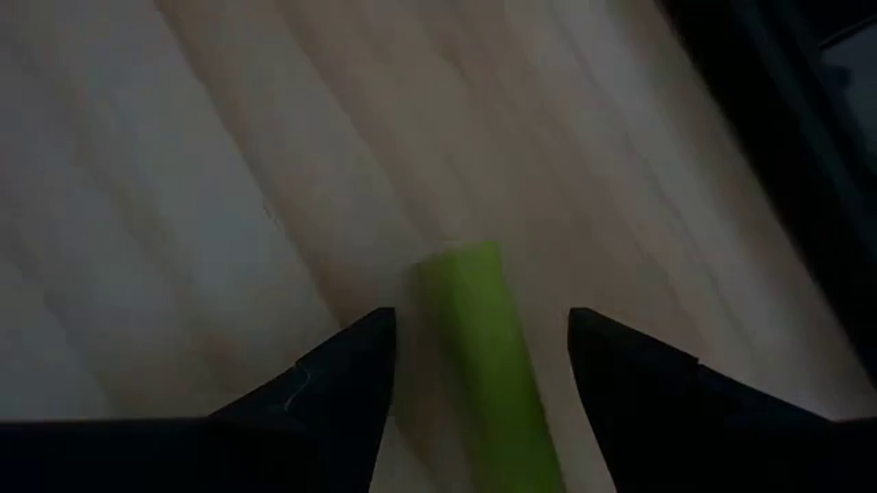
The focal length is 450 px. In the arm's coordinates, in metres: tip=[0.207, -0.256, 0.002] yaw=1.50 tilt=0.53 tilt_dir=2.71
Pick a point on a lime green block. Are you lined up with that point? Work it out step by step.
Lime green block: pixel (483, 348)
Where the gripper would land: (484, 324)
Gap right in the picture ≈ -0.001 m
Gap up in the picture ≈ -0.006 m
Picture right, in the arm's axes = (cos(yaw), sin(yaw)) = (cos(1.50), sin(1.50)) = (0.071, 0.997)
Picture up, in the arm's axes = (-sin(yaw), cos(yaw)) = (-0.997, 0.071)
Move = gap right × picture right + gap up × picture up = -0.001 × (0.071, 0.997) + (-0.006) × (-0.997, 0.071) = (0.006, -0.001) m
Goal = tip + move = (0.207, -0.256) + (0.006, -0.001) = (0.213, -0.257) m
Distance to move = √(0.006² + (-0.001)²) = 0.006 m
Lined up (within 0.02 m)? 0.006 < 0.02, so yes
